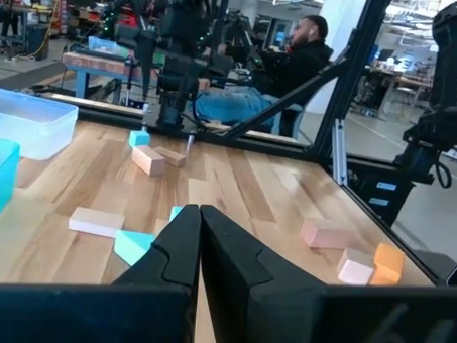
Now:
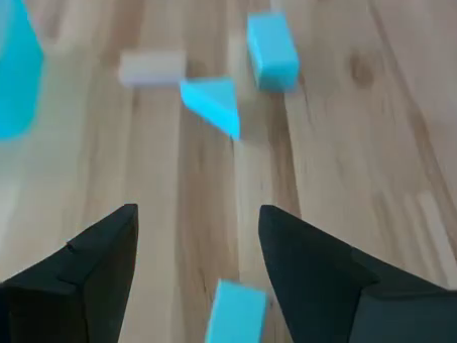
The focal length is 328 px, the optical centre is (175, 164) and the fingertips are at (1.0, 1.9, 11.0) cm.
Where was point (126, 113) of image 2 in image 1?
[65, 246]
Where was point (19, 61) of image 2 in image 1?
out of view
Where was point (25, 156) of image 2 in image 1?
out of view
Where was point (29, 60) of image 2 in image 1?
[5, 190]
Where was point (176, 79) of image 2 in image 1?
[113, 230]
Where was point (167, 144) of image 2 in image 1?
[93, 273]
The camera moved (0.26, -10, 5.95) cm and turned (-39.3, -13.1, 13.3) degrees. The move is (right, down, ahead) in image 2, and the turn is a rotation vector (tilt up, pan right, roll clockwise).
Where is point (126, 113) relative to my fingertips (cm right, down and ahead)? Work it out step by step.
In image 1: (65, 246)
Lens distortion: small
Without the rotation = (65, 246) rotated by (39.3, 13.1, -13.3) degrees = (137, 28)
Disparity in y = 28 - 113 = -85 px
Pixels from centre = 28 - 164 = -136 px
Depth = (focal length * move down - pixels from centre * move ahead) / disparity = (328 * (-10) - (-136) * 5.95) / (-85) = (-3280 - (-809.2)) / (-85) = -2470.8 / (-85) = 29.1 cm
Right of the camera = (x - centre x) * depth / focal length = (126 - 175) * 29.1 / 328 = -4.3 cm
Down from the camera = (y - centre y) * depth / focal length = (113 - 164) * 29.1 / 328 = -4.5 cm
From the fingertips = (right, down, depth) - fingertips = (-4.3, -4.5, 29.1) - (1.0, 1.9, 11.0) = (-5.3, -6.4, 18.1) cm
Between the fingers? no
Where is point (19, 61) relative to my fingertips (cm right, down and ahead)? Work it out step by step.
In image 1: out of view, so can't triangulate
Depth: about 27.7 cm
Right of the camera: about -13.3 cm
Down from the camera: about -8.8 cm
From the fingertips = (right, down, depth) - fingertips = (-13.3, -8.8, 27.7) - (1.0, 1.9, 11.0) = (-14.3, -10.7, 16.7) cm
Between the fingers? no
